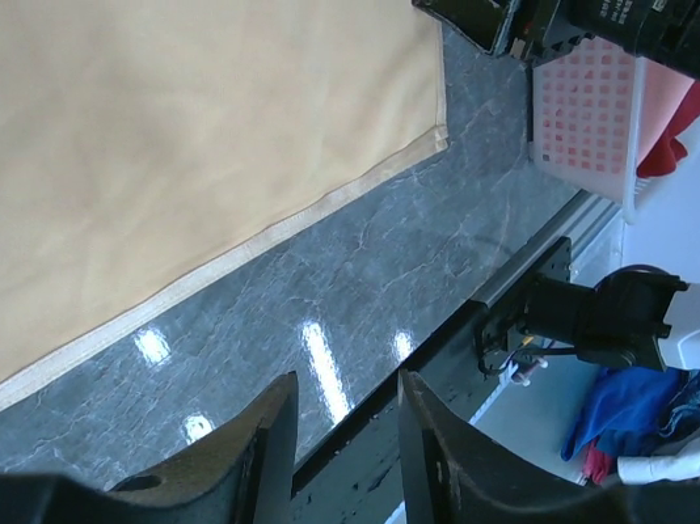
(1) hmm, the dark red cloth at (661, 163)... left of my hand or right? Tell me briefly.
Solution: The answer is right.
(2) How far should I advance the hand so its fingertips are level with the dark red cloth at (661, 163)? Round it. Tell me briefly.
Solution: Roughly 26 cm ahead of the tips.
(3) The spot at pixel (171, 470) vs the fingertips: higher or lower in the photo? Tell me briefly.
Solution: In the photo, the spot at pixel (171, 470) appears lower than the fingertips.
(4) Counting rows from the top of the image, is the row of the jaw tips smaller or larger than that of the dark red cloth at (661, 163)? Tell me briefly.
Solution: The row number is larger for the jaw tips.
